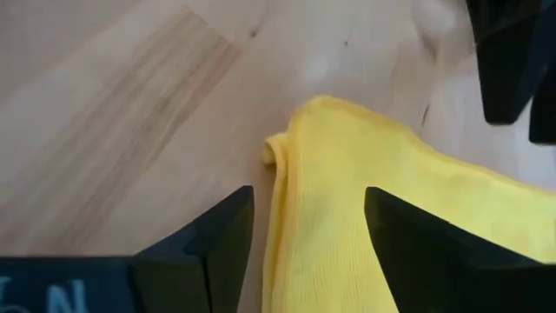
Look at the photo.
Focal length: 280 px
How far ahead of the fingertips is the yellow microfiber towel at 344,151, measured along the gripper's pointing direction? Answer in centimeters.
4.2
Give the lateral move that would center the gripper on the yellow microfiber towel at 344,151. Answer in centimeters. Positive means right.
2.3
